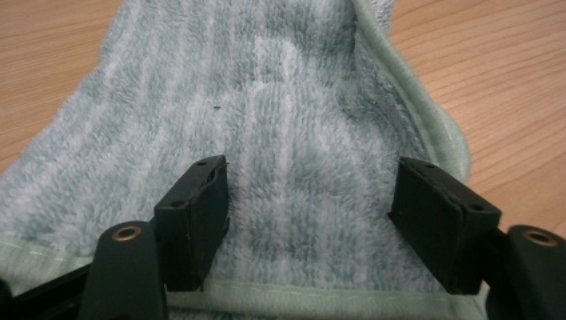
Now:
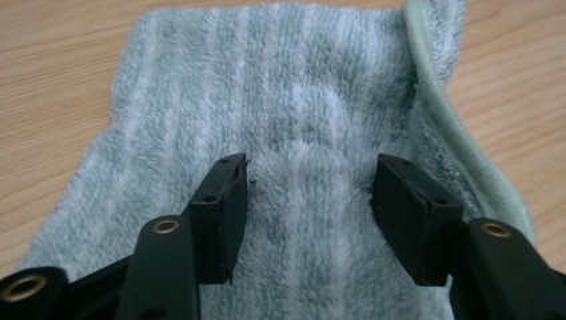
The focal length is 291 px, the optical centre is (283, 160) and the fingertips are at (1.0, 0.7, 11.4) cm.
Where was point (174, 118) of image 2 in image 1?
[150, 64]
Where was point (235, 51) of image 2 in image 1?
[206, 11]
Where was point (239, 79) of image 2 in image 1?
[210, 34]
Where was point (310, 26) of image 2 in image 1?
out of view
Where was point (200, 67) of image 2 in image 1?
[177, 26]
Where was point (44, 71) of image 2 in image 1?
[53, 49]
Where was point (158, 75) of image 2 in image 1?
[139, 32]
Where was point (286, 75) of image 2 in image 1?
[249, 29]
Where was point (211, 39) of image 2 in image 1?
[186, 2]
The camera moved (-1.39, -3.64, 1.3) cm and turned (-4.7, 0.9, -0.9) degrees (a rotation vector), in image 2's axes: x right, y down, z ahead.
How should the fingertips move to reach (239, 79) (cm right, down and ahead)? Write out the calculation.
Same point in image 1: (210, 34)
Lens distortion: small
Corrected for the turn = (210, 34) rotated by (4.7, -0.9, 0.9) degrees = (204, 3)
Parallax in y = 3 - 79 = -76 px
Pixels from centre = 3 - 160 = -157 px
Depth = (focal length · move down - pixels from centre · move ahead) / parallax = (291 · (-3.64) - (-157) · 1.3) / (-76) = (-1059.24 - (-204.1)) / (-76) = -855.14 / (-76) = 11.3 cm
Right of the camera = (x - centre x) · depth / focal length = (239 - 283) · 11.3 / 291 = -1.7 cm
Down from the camera = (y - centre y) · depth / focal length = (79 - 160) · 11.3 / 291 = -3.1 cm
From the fingertips = (right, down, depth) - fingertips = (-1.7, -3.1, 11.3) - (1.0, 0.7, 11.4) = (-2.7, -3.8, -0.1) cm
Between the fingers? no
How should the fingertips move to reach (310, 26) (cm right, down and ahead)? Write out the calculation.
Same point in image 1: out of view, so can't triangulate
Depth by eye ≈ 11.9 cm
Right of the camera = (x - centre x) · depth / focal length = (310 - 283) · 11.9 / 291 = 1.1 cm
Down from the camera = (y - centre y) · depth / focal length = (26 - 160) · 11.9 / 291 = -5.5 cm
From the fingertips = (right, down, depth) - fingertips = (1.1, -5.5, 11.9) - (1.0, 0.7, 11.4) = (0.1, -6.2, 0.5) cm
Between the fingers? no
